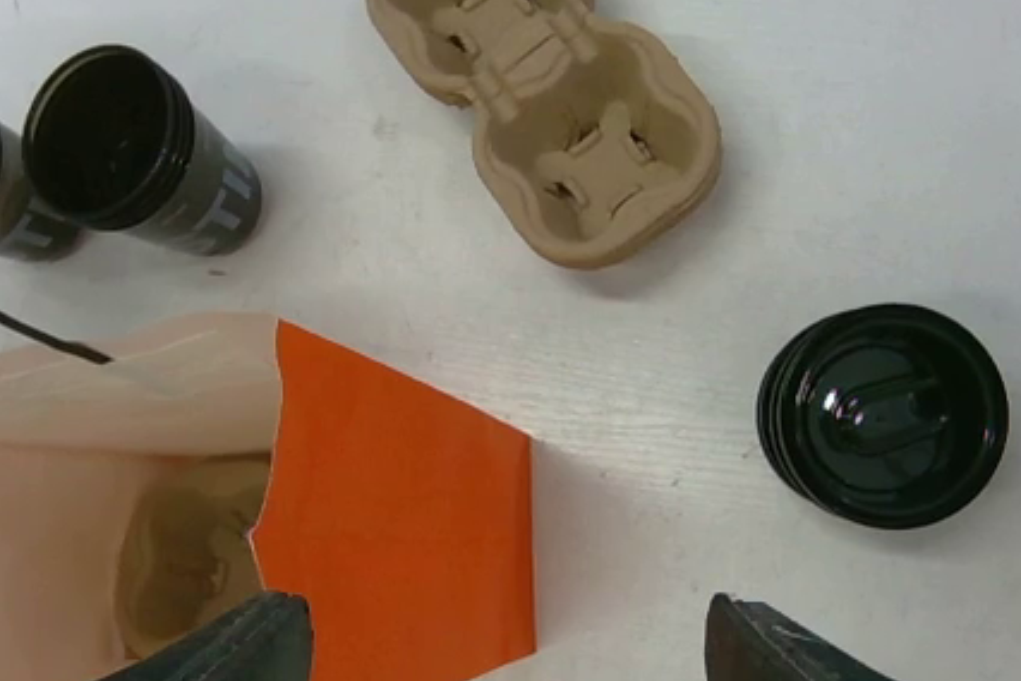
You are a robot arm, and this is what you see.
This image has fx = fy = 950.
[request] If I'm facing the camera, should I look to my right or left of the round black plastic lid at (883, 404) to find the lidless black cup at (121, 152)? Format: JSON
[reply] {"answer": "right"}
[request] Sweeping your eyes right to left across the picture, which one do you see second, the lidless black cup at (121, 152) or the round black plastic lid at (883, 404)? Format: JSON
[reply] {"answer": "the lidless black cup"}
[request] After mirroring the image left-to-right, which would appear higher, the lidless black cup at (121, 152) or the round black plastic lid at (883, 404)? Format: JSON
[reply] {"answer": "the lidless black cup"}
